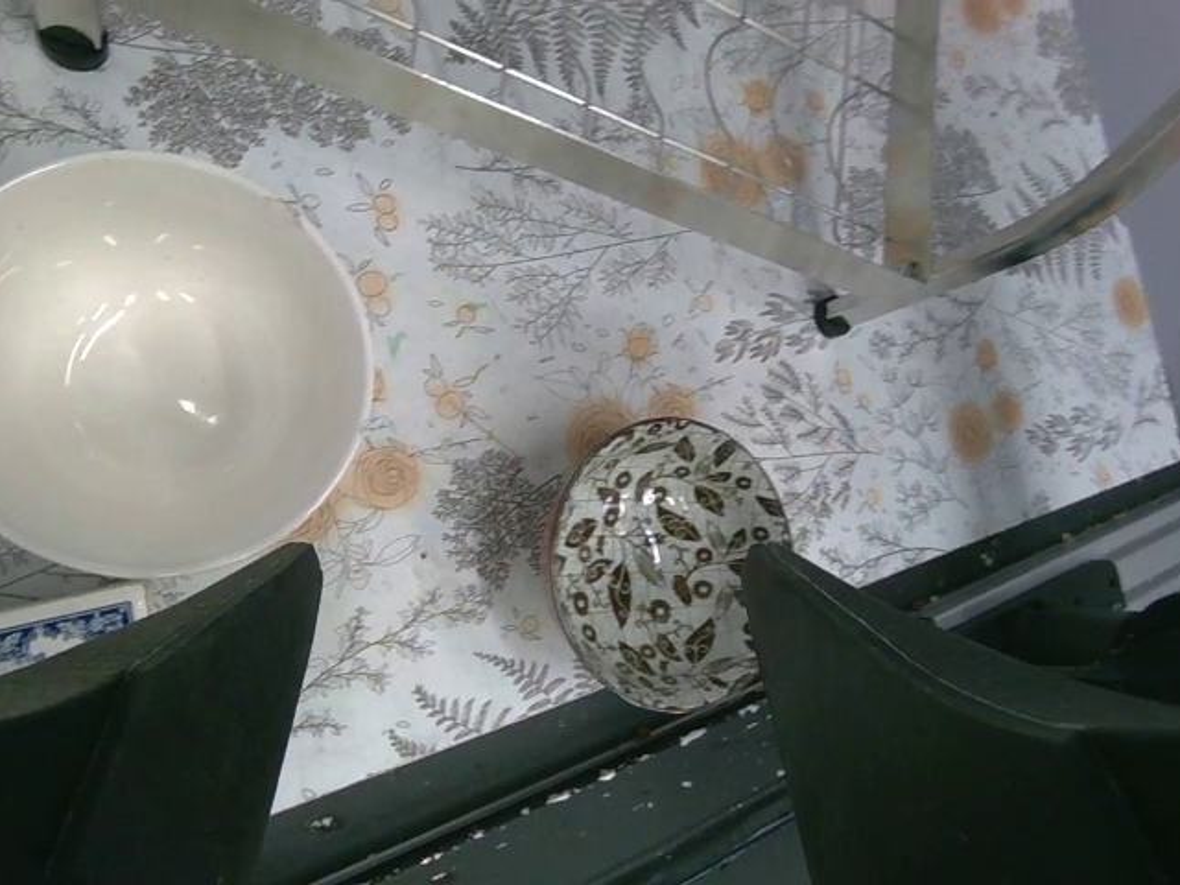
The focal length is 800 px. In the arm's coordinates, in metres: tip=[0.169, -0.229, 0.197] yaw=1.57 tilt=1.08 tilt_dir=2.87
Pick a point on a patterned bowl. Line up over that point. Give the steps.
Patterned bowl: pixel (666, 507)
Where the gripper would land: (333, 558)
Gap right in the image: about 0.147 m
Gap up in the image: about 0.024 m
Image right, in the arm's axes = (cos(yaw), sin(yaw)) = (cos(1.57), sin(1.57)) = (0.001, 1.000)
Image up, in the arm's axes = (-sin(yaw), cos(yaw)) = (-1.000, 0.001)
Move = gap right * image right + gap up * image up = 0.147 * (0.001, 1.000) + 0.024 * (-1.000, 0.001) = (-0.024, 0.147) m
Goal = tip + move = (0.169, -0.229) + (-0.024, 0.147) = (0.145, -0.082) m
Distance to move = sqrt((-0.024)^2 + 0.147^2) = 0.149 m
Lined up before moving (within 0.02 m)? 0.149 >= 0.02, so no
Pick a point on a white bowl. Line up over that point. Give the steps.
White bowl: pixel (133, 340)
Where the gripper would land: (333, 558)
Gap right in the image: about -0.076 m
Gap up in the image: about 0.071 m
Image right, in the arm's axes = (cos(yaw), sin(yaw)) = (cos(1.57), sin(1.57)) = (0.001, 1.000)
Image up, in the arm's axes = (-sin(yaw), cos(yaw)) = (-1.000, 0.001)
Move = gap right * image right + gap up * image up = -0.076 * (0.001, 1.000) + 0.071 * (-1.000, 0.001) = (-0.071, -0.076) m
Goal = tip + move = (0.169, -0.229) + (-0.071, -0.076) = (0.098, -0.305) m
Distance to move = sqrt((-0.071)^2 + (-0.076)^2) = 0.104 m
Lined up before moving (within 0.02 m)? 0.104 >= 0.02, so no
